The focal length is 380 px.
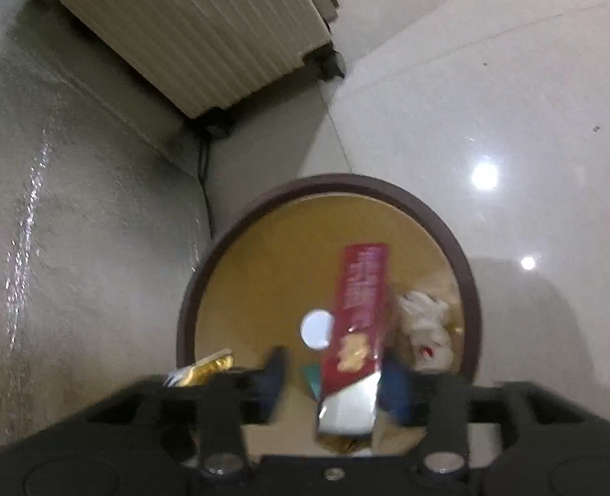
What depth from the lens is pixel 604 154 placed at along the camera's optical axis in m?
0.420

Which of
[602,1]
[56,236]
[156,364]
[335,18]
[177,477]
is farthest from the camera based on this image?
[335,18]

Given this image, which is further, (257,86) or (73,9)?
(257,86)

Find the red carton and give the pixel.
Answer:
(359,316)

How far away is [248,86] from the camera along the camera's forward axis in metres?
0.710

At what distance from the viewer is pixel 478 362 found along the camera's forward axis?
7.98 inches

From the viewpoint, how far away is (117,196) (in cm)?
48.6

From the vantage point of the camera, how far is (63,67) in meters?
0.445

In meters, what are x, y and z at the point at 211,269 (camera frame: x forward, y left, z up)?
(0.333, 0.084, -0.019)

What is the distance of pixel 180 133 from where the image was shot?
0.731 meters

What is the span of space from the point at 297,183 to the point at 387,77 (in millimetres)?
473

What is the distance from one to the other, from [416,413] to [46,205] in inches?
17.44

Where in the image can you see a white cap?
[314, 329]

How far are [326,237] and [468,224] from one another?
0.841 feet

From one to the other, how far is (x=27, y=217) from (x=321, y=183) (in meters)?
0.321

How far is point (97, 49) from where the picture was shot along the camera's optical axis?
1.759ft

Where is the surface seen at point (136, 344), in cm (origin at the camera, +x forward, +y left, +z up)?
(41.1, 20.5, -11.3)

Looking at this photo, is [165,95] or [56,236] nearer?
[56,236]

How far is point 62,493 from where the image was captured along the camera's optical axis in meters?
0.041
